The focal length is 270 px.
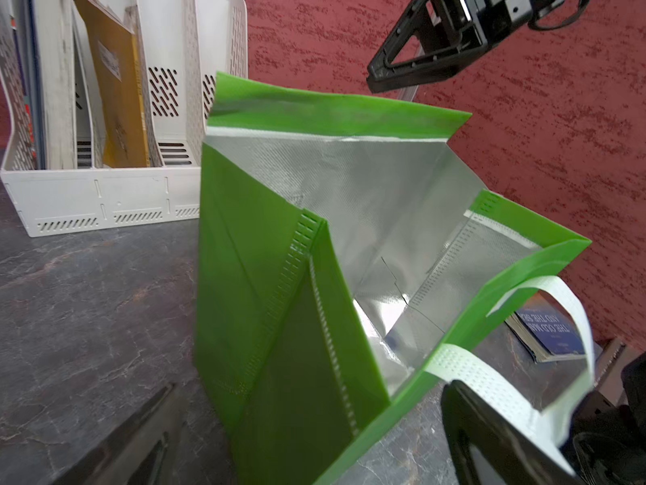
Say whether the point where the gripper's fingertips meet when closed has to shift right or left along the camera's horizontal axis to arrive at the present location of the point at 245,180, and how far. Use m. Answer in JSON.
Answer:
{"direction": "left", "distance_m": 0.032}

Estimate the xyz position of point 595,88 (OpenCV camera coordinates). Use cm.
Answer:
(52.8, -28.0, 54.5)

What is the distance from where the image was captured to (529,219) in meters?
0.222

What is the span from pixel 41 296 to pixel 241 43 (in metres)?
0.461

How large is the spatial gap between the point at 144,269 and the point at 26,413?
0.167m

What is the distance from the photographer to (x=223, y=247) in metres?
0.149

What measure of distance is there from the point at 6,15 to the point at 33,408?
40.2 cm

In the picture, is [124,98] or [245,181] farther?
[124,98]

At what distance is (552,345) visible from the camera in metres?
0.463

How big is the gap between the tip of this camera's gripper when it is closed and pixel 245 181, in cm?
8.6

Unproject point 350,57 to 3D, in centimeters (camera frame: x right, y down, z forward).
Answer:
(6.9, -44.3, 69.6)

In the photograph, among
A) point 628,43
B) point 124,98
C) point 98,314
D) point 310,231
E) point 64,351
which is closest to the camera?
point 310,231

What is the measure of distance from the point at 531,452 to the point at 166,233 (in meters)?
0.455

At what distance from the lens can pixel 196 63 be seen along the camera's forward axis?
466 millimetres

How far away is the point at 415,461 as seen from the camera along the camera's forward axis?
0.975 feet

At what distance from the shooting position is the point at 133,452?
0.221 feet

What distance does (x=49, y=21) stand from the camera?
0.281 metres

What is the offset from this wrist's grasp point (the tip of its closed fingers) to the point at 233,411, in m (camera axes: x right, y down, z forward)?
(-0.071, 0.081, 0.127)

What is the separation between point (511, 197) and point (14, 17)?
89.2cm

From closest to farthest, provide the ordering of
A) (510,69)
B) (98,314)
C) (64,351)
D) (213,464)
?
(213,464) < (64,351) < (98,314) < (510,69)

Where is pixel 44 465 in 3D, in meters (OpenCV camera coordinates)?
(-0.222, 0.166, 0.208)

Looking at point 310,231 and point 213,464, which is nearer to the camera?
point 310,231

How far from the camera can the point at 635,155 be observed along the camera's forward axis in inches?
20.41

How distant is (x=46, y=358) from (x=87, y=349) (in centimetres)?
3.2

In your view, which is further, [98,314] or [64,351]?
[98,314]

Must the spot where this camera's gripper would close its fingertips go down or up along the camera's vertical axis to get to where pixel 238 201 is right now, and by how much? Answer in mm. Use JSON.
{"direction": "up", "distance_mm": 68}

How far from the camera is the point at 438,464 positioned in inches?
11.87
